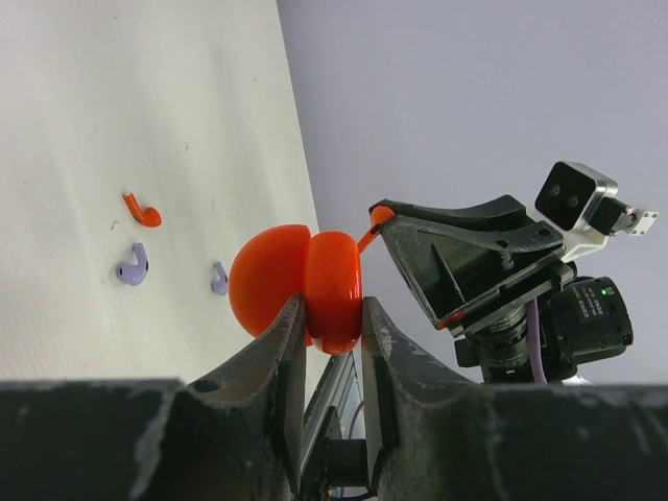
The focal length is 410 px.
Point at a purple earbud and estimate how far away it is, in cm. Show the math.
Location: (130, 273)
Edge pixels: (124, 282), (145, 253)
Span in the image = √((145 - 124)² + (282 - 253)²) = 36 px
Physical span ≈ 2.5 cm
Depth = focal length · physical span / span in the image = 410 · 2.5 / 36 = 28.5 cm
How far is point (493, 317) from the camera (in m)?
0.273
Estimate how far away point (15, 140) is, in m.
0.209
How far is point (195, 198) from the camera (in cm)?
36.8
